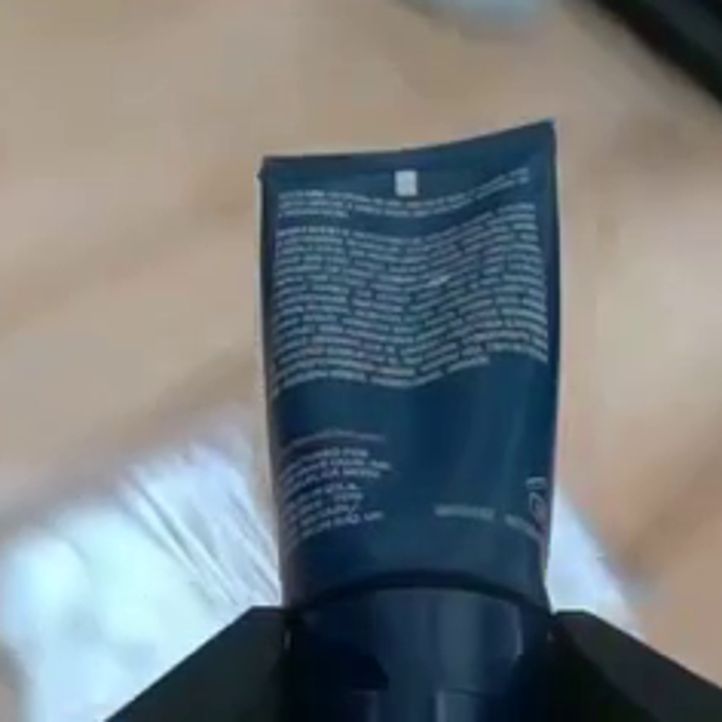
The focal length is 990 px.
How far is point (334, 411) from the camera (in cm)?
10.5
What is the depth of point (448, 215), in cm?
11.1
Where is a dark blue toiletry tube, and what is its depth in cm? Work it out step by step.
Position in the image: (408, 380)
Opposite edges: (273, 477), (552, 477)
Apparent span = 552 − 273 = 279 px
True span ≈ 2.9 cm
Depth = focal length × true span ÷ apparent span = 990 × 2.9 ÷ 279 = 10.3 cm
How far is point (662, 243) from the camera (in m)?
0.392
